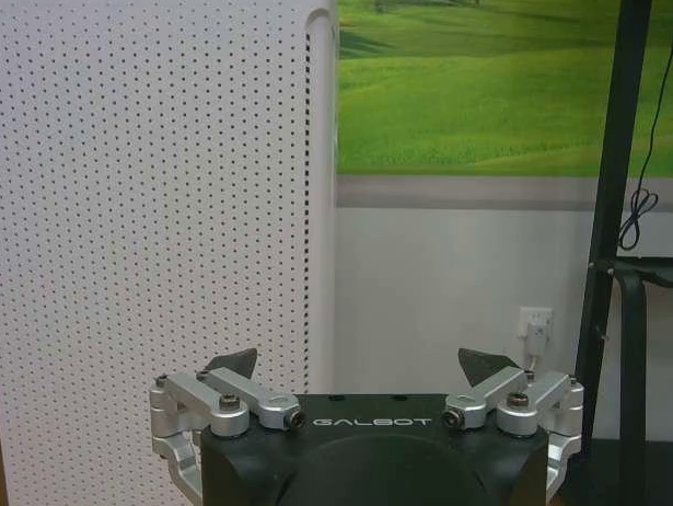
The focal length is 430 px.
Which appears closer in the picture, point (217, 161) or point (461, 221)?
point (217, 161)

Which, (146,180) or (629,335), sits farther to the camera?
(629,335)

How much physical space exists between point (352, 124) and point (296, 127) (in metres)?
0.531

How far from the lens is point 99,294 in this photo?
0.662 metres

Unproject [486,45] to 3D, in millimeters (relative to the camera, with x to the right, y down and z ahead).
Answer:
(364, -503, 1043)

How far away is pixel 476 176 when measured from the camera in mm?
1097

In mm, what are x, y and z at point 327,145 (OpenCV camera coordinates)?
(-12, -155, 622)

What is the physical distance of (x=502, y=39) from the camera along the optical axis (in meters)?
1.038

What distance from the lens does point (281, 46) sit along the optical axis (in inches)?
22.93

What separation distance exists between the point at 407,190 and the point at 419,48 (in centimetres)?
34.4

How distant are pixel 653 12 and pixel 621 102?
0.280m

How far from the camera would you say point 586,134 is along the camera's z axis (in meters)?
1.059

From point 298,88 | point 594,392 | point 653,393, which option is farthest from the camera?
point 653,393

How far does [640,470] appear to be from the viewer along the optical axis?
2.809 ft

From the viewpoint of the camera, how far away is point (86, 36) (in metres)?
0.598

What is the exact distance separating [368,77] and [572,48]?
492 mm

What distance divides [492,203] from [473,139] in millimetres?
169

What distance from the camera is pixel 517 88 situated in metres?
1.053

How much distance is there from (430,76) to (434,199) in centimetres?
30.5

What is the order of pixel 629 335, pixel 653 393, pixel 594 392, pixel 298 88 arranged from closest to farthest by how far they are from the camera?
1. pixel 298 88
2. pixel 629 335
3. pixel 594 392
4. pixel 653 393

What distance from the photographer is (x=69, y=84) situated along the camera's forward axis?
24.06 inches

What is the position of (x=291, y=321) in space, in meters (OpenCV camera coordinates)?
(-0.067, 0.103, 0.647)

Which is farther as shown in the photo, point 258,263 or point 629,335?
point 629,335
